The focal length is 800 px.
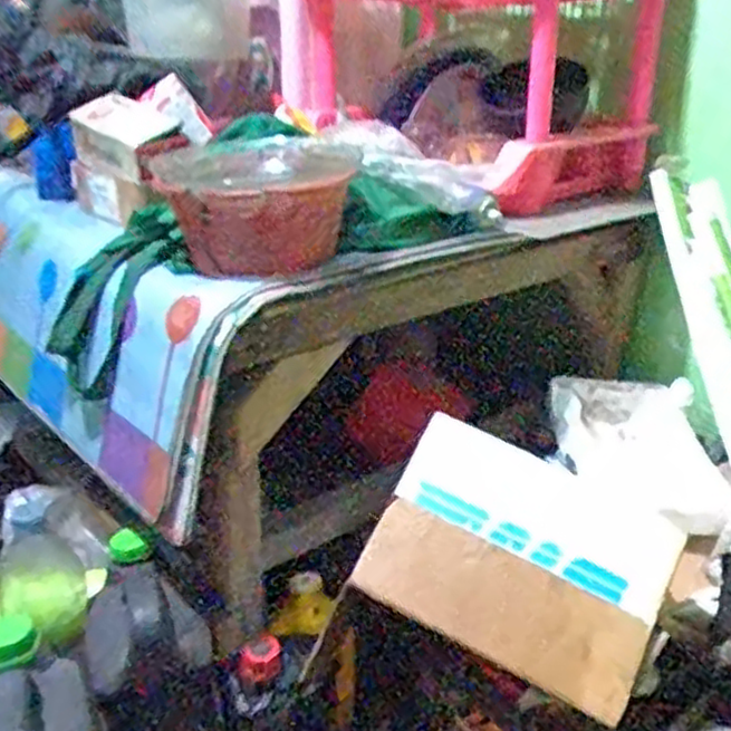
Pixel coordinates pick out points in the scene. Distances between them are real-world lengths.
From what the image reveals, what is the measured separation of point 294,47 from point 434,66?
0.218 meters

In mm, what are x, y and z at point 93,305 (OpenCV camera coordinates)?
(-304, -68, 911)

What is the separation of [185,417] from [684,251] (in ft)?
2.205

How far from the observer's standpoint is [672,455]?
43.30 inches

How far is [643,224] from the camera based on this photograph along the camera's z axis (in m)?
1.088

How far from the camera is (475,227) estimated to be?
91.0 cm

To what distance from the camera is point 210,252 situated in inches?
31.84

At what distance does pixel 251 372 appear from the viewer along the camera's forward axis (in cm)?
78.3

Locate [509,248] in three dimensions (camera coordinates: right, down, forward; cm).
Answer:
(17.7, -14.4, 97.4)

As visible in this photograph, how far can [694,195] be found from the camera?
3.398 ft

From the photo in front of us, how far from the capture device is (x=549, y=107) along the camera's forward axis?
94.0cm

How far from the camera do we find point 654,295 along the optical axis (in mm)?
1154

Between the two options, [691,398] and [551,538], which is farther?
[691,398]

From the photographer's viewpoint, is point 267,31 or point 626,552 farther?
point 267,31

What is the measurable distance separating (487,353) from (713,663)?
0.446 metres

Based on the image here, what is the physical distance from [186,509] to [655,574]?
459 mm

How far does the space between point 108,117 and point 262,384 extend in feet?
1.400

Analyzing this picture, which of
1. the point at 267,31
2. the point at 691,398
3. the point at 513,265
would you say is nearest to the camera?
the point at 513,265

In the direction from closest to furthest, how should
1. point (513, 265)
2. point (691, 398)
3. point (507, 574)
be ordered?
point (507, 574), point (513, 265), point (691, 398)

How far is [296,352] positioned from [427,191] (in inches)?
10.26

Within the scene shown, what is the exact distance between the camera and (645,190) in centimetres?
106.0

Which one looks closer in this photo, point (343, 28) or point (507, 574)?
point (507, 574)

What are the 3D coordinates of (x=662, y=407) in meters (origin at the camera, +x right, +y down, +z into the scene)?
(0.419, 0.060, 1.122)
